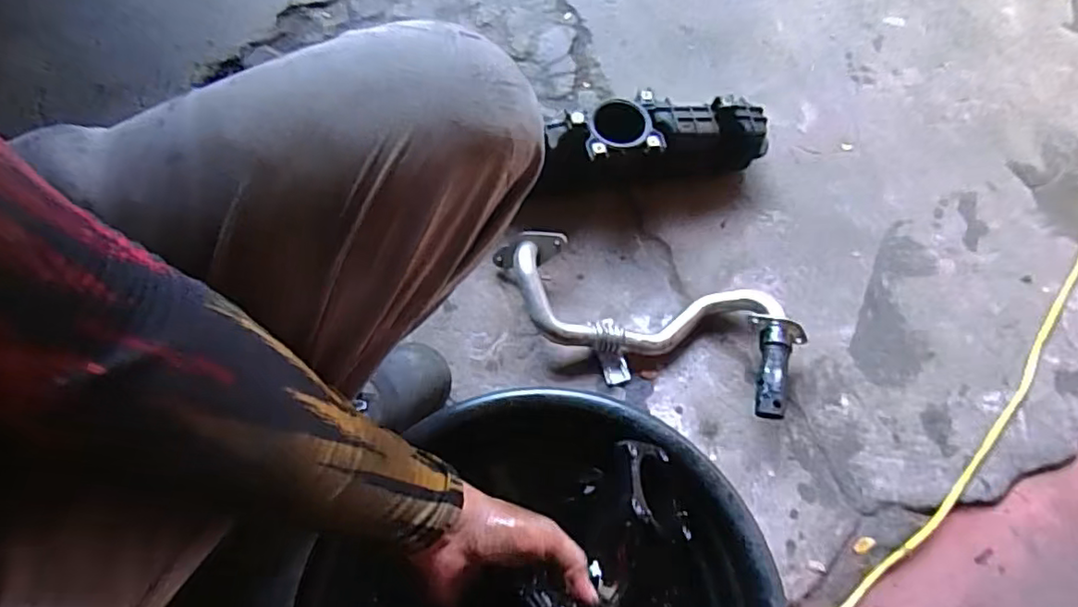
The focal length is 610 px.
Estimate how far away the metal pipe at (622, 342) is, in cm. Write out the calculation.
Edges: (495, 252), (807, 342)
Real size ~ 37.1 cm
Size in the image = sqrt((807 - 495)**2 + (342 - 252)**2) = 325 px
Depth = focal length * real size / size in the image = 610 * 37.1 / 325 = 69.6 cm
